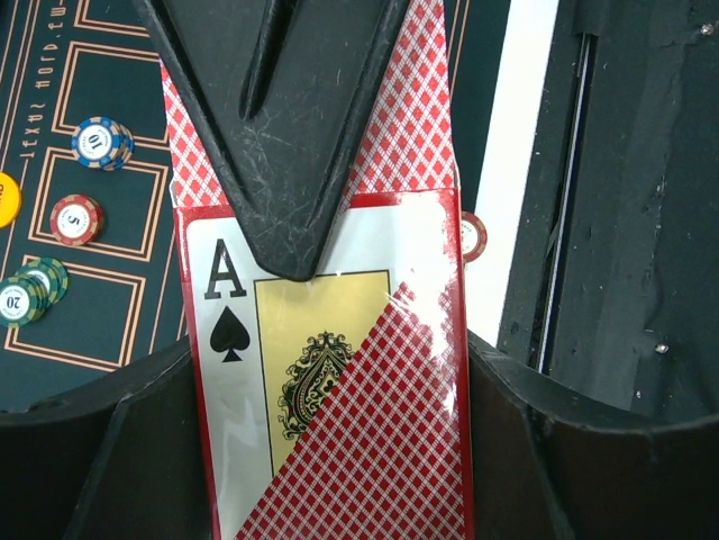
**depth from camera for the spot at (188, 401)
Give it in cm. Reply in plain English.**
The spot at (188, 401) appears at a camera distance of 7.8 cm.

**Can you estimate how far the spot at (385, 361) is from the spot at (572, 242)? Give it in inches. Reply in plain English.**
Between the spot at (572, 242) and the spot at (385, 361), the distance is 11.2 in.

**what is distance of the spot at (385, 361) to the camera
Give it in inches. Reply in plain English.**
The spot at (385, 361) has a depth from the camera of 4.0 in.

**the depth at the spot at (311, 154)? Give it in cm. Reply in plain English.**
From the lens, the spot at (311, 154) is about 8.8 cm away.

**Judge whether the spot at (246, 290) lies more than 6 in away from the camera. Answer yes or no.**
no

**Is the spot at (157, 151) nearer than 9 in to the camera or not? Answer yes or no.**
no

